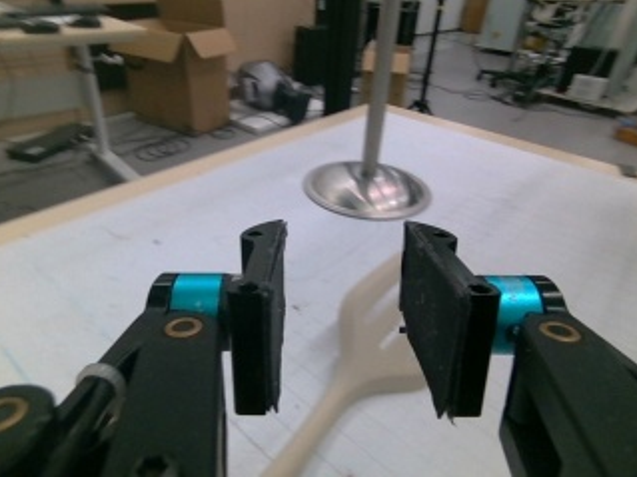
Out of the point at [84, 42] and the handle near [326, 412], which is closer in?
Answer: handle near [326, 412]
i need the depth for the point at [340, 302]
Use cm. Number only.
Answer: 34.1
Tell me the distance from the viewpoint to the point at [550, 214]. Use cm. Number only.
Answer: 49.8
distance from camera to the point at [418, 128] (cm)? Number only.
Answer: 74.0
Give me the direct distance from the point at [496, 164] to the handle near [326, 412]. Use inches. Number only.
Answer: 19.2
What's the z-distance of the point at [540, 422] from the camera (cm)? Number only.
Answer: 6.9
